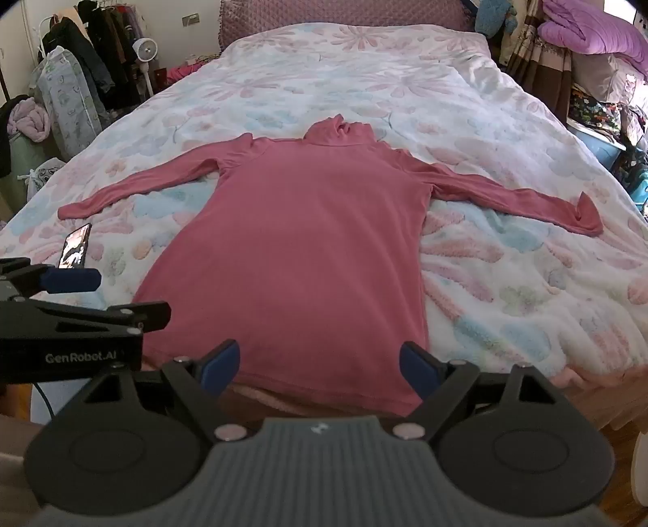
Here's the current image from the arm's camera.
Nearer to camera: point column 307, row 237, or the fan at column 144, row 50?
Point column 307, row 237

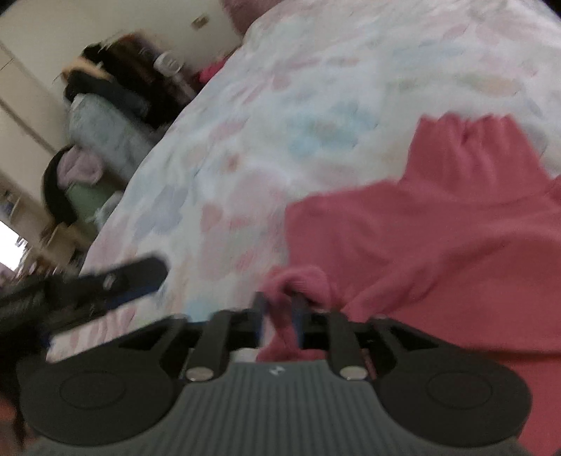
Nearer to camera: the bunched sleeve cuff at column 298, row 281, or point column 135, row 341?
Point column 135, row 341

